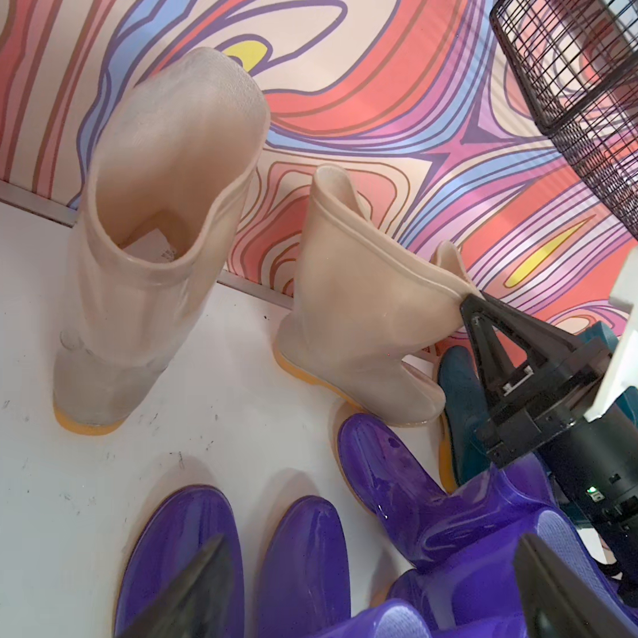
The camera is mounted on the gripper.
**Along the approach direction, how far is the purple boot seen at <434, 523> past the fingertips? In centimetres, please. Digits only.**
21.7

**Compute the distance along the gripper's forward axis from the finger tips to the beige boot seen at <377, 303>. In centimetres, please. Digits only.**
23.9

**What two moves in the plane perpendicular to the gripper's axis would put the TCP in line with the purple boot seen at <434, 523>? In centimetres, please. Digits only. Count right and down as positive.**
+6.5, +25.5

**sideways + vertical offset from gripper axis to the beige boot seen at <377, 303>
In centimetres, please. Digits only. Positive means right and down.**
+0.4, +3.2

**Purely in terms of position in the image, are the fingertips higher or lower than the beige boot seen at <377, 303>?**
lower

